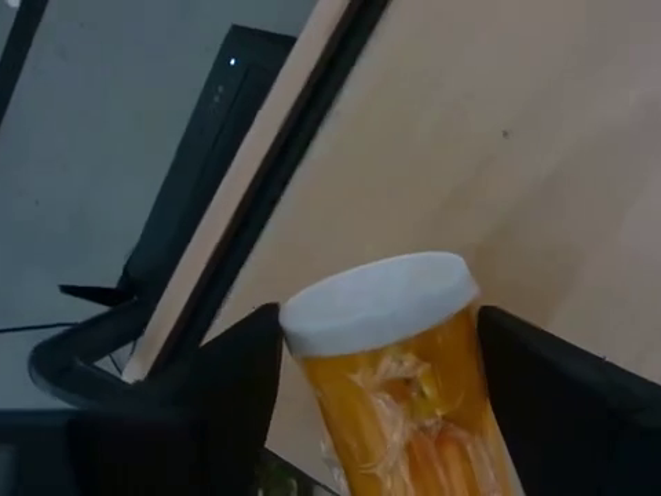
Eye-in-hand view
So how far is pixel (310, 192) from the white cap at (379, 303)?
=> 0.184 m.
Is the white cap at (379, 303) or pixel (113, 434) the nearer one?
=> Pixel (113, 434).
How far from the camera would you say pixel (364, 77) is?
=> 0.255 m.
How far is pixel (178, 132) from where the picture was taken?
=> 1.127 m.
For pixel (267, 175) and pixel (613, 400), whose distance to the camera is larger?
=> Pixel (267, 175).
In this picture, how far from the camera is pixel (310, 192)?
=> 0.271 m.
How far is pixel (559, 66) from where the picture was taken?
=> 0.235 m.
